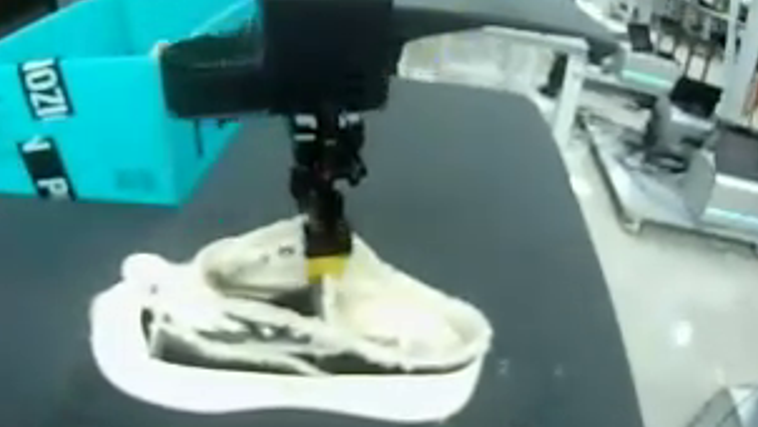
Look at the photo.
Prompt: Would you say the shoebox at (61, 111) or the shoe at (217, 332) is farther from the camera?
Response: shoebox

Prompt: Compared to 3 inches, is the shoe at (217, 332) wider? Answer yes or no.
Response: Yes.

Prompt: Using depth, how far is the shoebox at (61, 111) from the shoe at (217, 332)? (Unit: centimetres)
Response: 31.1

